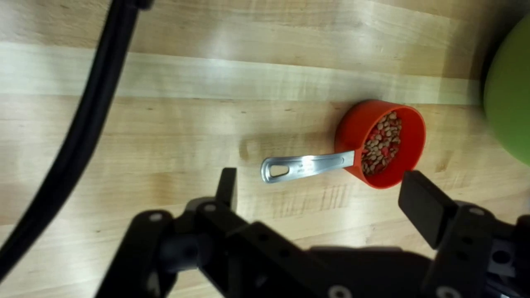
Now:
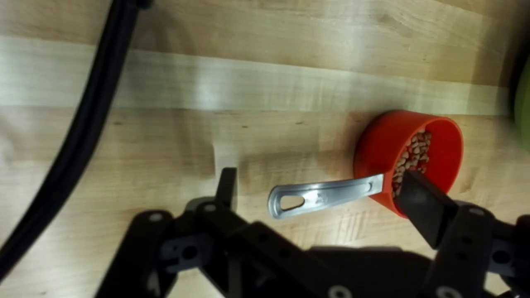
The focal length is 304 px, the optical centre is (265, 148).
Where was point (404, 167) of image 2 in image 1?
[377, 147]
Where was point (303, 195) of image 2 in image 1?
[289, 165]
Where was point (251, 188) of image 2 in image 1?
[249, 161]
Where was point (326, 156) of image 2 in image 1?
[311, 137]
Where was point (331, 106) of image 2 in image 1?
[314, 97]
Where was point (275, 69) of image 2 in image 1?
[267, 67]
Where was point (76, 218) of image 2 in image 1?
[118, 179]
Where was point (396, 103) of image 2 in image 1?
[371, 94]
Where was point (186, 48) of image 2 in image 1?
[198, 53]
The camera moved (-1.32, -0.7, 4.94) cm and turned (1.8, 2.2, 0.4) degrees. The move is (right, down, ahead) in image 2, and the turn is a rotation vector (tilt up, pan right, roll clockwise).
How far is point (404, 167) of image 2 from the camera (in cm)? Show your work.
In image 1: (377, 147)
Lens distortion: small
With the camera's turn undone = (377, 147) rotated by (-1.8, -2.2, -0.4) degrees = (364, 156)
Shift in x = 364 − 404 = -40 px
Pixels from centre = 364 − 265 = 99 px
Depth = (focal length × move right − pixels from centre × move ahead) / shift = (304 × (-1.32) − 99 × 4.94) / (-40) = (-401.28 − 489.06) / (-40) = -890.34 / (-40) = 22.3 cm
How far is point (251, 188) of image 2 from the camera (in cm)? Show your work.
In image 1: (249, 161)
Lens distortion: small
With the camera's turn undone = (249, 161) rotated by (-1.8, -2.2, -0.4) degrees = (237, 171)
Shift in y = 171 − 188 = -17 px
Pixels from centre = 171 − 148 = 23 px
Depth = (focal length × move down − pixels from centre × move ahead) / shift = (304 × (-0.7) − 23 × 4.94) / (-17) = (-212.8 − 113.62) / (-17) = -326.42 / (-17) = 19.2 cm
